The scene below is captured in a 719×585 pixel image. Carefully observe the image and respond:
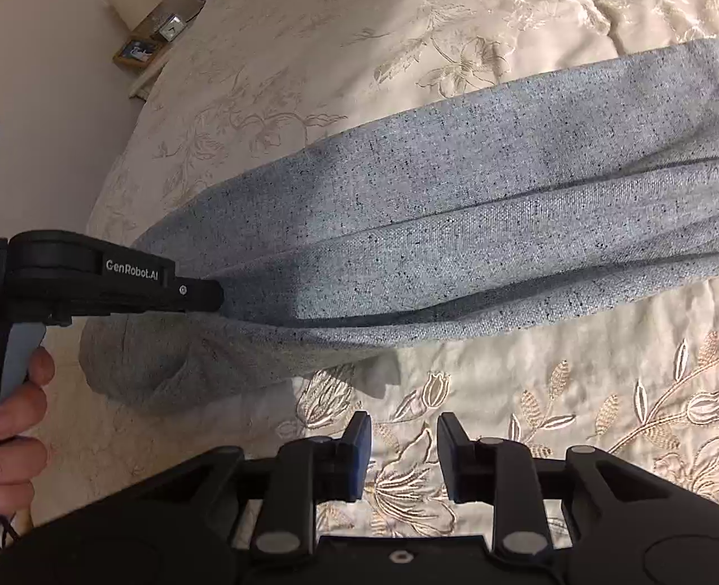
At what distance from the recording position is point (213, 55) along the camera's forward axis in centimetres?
69.7

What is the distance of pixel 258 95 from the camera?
466mm

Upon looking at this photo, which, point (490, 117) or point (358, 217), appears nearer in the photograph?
point (490, 117)

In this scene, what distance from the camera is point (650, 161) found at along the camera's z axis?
18.3 centimetres

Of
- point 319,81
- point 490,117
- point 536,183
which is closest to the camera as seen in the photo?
point 536,183

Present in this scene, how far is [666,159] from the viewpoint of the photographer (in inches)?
6.94

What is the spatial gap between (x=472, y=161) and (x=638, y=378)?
16.4 centimetres

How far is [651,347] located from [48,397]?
2.474 ft

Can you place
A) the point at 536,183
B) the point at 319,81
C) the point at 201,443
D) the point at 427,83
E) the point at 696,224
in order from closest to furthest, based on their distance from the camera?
the point at 696,224 < the point at 536,183 < the point at 201,443 < the point at 427,83 < the point at 319,81

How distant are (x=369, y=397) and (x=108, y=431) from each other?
33.0 cm

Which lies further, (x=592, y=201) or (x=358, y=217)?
(x=358, y=217)

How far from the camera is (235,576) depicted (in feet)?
0.150

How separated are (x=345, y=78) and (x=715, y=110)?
32.5 cm

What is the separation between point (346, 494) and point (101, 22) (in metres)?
2.202

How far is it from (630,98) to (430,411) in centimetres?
22.7

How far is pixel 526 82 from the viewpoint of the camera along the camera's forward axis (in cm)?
24.1

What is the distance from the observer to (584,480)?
0.067 metres

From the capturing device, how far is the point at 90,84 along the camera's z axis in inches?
53.24

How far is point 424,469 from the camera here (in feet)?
0.630

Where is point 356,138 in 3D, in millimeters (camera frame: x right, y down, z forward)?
(-4, -115, 299)

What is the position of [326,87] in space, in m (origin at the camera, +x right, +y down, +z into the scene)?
(-0.037, -0.207, 0.388)

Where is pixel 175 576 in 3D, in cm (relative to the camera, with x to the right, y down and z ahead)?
(-2.7, 3.8, 4.4)

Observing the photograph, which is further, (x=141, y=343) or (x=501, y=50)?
(x=141, y=343)
